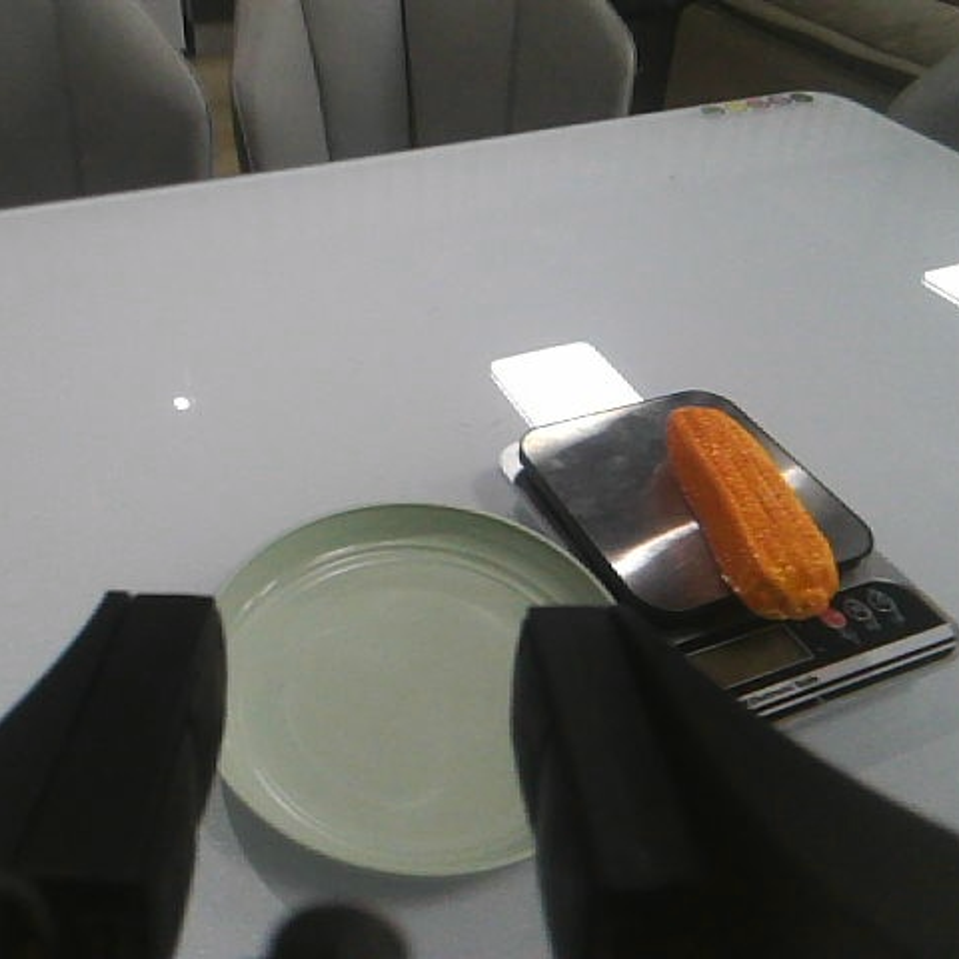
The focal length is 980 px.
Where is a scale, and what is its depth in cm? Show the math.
Pixel: (594, 470)
Endpoints: (582, 416), (876, 682)
Apparent size = √((876 - 582)² + (682 - 416)²) = 396 px
True size ≈ 19.7 cm
Distance from the camera = focal length × true size / apparent size = 980 × 19.7 / 396 = 48.8 cm
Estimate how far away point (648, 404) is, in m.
0.566
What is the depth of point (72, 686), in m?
0.093
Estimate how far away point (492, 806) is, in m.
0.399
